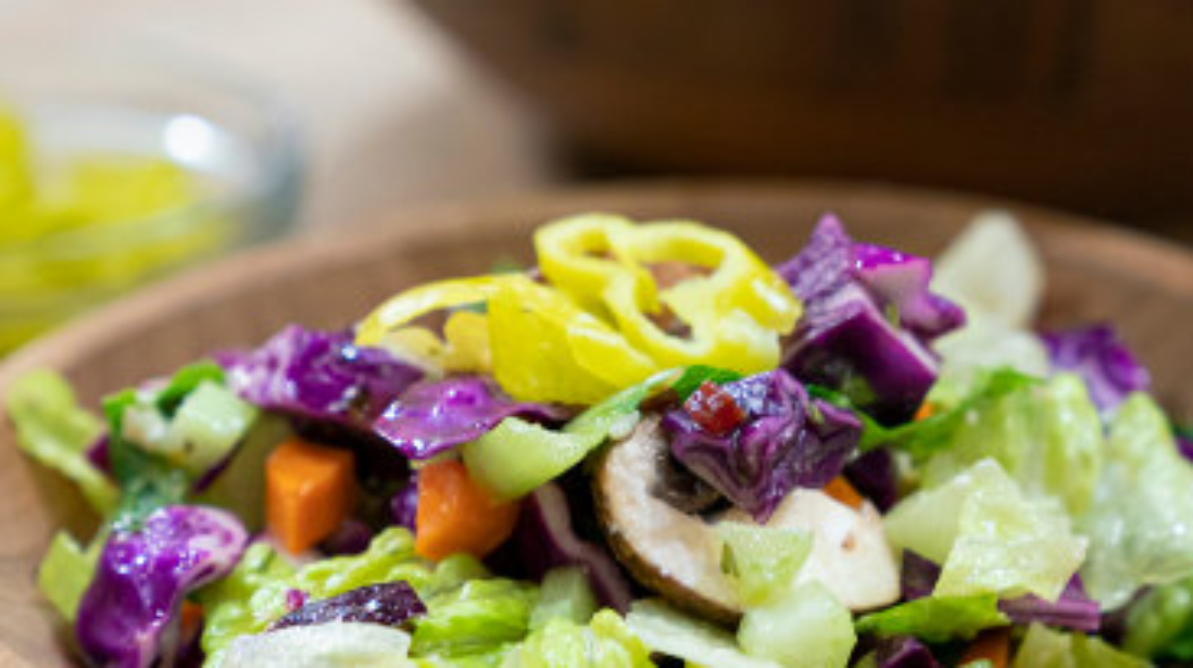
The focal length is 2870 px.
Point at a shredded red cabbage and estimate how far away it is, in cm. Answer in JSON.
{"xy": [151, 601], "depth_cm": 41.9}
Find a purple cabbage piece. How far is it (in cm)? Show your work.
Position in the image: (317, 376)
Endpoints: (216, 360), (415, 382)
Span in pixels = √((415 − 216)² + (382 − 360)²) = 200 px
True span ≈ 3.0 cm
Depth = focal length × true span / span in pixels = 2870 × 3.0 / 200 = 43.0 cm
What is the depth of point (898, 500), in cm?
44.2
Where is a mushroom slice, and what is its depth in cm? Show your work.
Position in the image: (699, 545)
Endpoints: (594, 500), (898, 575)
Span in pixels = √((898 − 594)² + (575 − 500)²) = 313 px
True span ≈ 4.4 cm
Depth = focal length × true span / span in pixels = 2870 × 4.4 / 313 = 40.3 cm
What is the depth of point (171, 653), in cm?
42.2
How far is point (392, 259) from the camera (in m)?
0.511
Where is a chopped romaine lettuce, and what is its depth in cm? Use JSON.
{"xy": [741, 666], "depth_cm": 38.9}
